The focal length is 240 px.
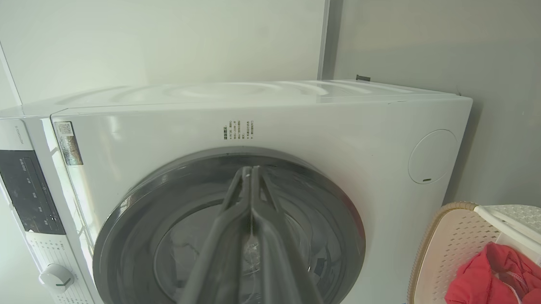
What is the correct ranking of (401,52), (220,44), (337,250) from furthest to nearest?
(220,44), (401,52), (337,250)

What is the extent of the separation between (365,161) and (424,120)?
0.416 feet

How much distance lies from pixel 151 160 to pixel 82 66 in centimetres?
74.7

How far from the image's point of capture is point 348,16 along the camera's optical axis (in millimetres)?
932

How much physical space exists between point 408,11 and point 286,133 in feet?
1.724

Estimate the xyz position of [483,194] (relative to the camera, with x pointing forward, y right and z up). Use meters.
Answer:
(0.452, 0.405, -0.081)

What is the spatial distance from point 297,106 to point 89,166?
13.37 inches

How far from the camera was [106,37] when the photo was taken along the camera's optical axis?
82.4cm

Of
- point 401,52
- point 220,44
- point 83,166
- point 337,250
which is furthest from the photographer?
point 220,44

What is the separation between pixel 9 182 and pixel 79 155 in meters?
0.153

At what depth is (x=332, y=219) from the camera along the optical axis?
43.3 cm

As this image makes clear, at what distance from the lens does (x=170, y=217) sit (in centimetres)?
40.0

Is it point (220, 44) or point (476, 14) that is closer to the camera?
point (476, 14)

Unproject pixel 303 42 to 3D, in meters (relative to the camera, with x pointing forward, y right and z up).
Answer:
(0.959, 0.124, 0.424)

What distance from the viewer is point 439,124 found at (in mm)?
449

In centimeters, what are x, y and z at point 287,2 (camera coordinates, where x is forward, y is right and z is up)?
(90.0, 6.0, 54.4)

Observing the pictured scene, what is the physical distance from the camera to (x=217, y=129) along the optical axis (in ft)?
1.237

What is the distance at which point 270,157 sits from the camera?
1.254 feet

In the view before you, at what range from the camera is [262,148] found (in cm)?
39.6

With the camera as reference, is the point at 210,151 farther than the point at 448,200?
No

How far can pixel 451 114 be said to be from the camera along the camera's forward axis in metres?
0.448

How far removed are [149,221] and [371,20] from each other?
0.854 m

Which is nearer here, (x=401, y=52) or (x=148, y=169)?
(x=148, y=169)
